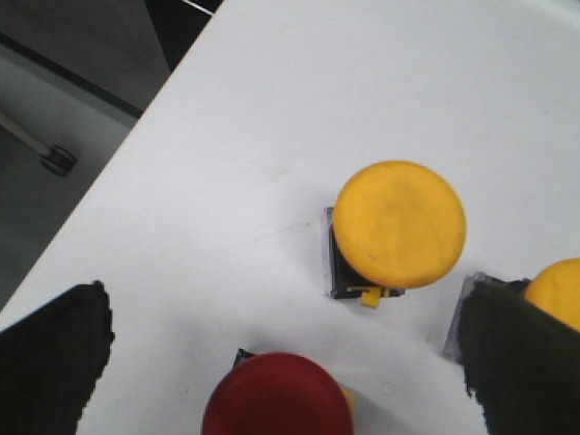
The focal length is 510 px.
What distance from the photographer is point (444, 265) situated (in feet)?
0.469

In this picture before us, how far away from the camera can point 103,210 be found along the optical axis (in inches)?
8.55

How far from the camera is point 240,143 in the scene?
227mm

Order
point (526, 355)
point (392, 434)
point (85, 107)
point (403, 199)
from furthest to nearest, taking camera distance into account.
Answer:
point (85, 107), point (392, 434), point (403, 199), point (526, 355)

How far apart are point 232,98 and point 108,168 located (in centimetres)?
6.4

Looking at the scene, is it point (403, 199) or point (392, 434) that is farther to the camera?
point (392, 434)

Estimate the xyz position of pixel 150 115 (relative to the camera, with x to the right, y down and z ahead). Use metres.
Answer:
(-0.063, -0.046, 0.228)

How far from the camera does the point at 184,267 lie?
21.3 centimetres

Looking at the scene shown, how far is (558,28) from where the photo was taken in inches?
9.80

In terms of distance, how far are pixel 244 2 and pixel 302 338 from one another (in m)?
0.160

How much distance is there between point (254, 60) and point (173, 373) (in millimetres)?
142

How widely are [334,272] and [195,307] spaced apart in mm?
63

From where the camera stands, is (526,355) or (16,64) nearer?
(526,355)

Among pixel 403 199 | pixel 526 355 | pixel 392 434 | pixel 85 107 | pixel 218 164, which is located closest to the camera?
pixel 526 355

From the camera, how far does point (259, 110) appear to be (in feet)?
0.760

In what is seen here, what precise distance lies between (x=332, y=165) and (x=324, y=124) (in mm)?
20

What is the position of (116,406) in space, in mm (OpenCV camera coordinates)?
(-66, 72, 199)

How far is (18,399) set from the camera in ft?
0.238

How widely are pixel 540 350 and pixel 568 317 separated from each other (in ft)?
0.239

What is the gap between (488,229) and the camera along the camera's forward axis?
22.2cm

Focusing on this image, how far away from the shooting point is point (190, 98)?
231 millimetres

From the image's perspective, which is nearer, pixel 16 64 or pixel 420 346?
pixel 420 346

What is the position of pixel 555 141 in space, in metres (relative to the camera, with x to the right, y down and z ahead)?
(0.121, -0.035, 0.234)
